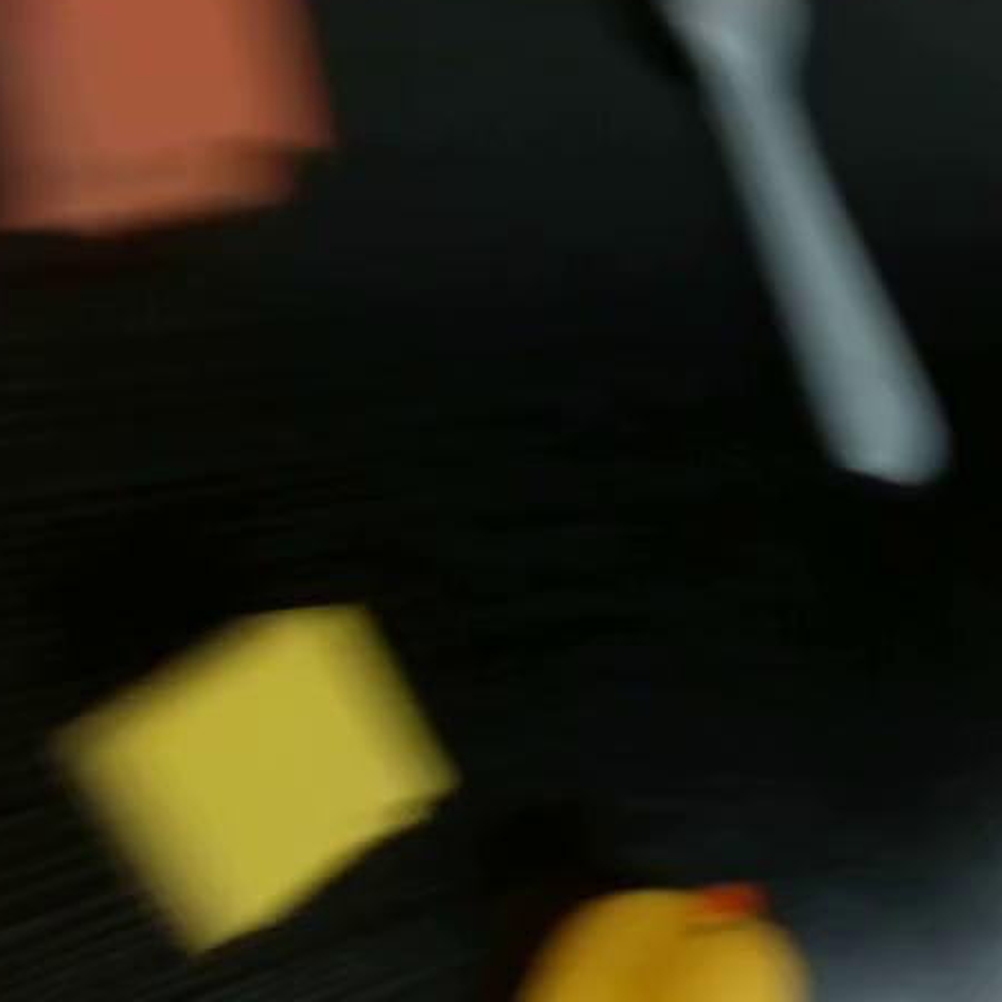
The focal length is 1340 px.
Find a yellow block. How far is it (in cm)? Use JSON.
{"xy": [243, 773], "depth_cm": 21.8}
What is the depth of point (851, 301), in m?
0.341
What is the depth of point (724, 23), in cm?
33.4
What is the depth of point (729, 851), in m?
0.300
